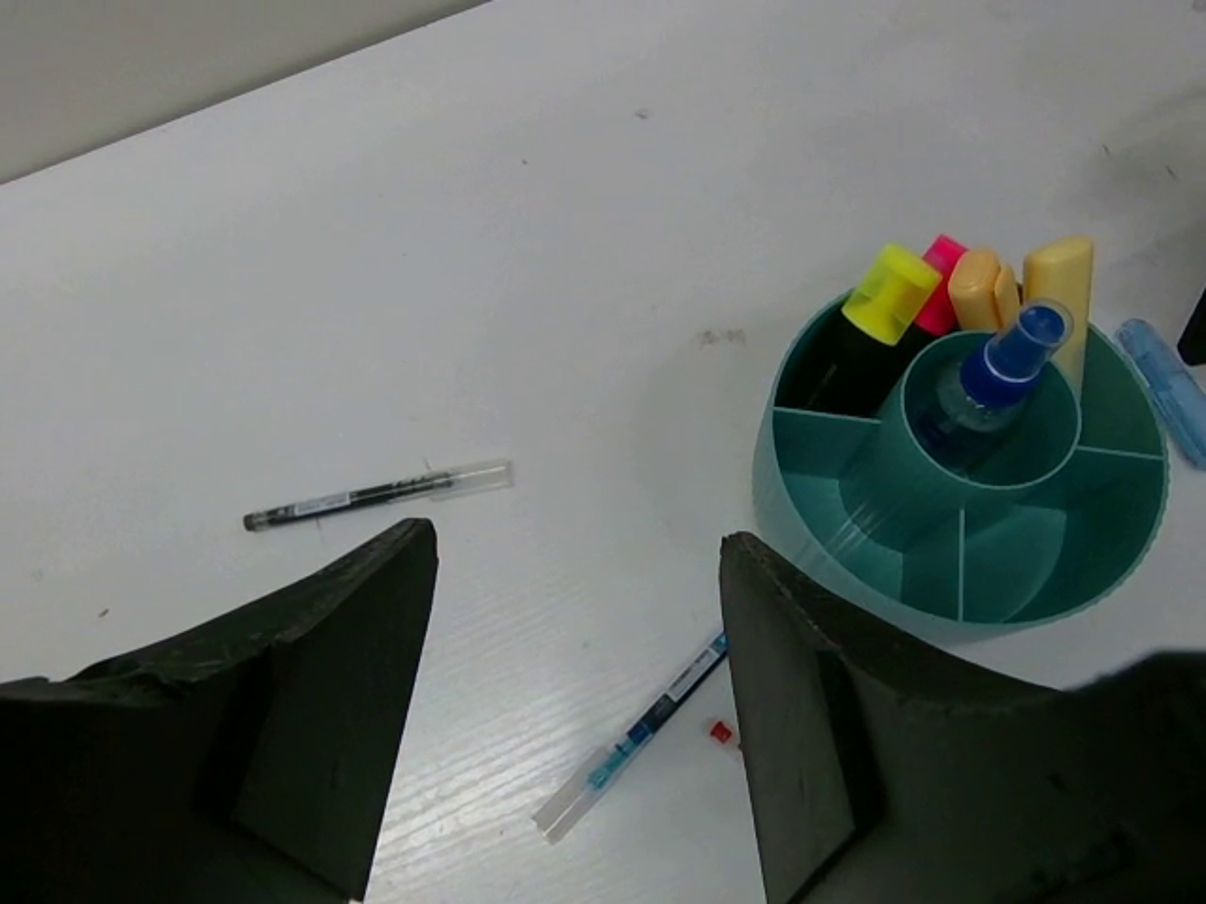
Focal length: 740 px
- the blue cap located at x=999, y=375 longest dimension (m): 0.042
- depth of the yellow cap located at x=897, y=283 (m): 0.288
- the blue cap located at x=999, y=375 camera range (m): 0.247
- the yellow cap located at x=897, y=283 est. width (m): 0.024
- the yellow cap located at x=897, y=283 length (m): 0.034
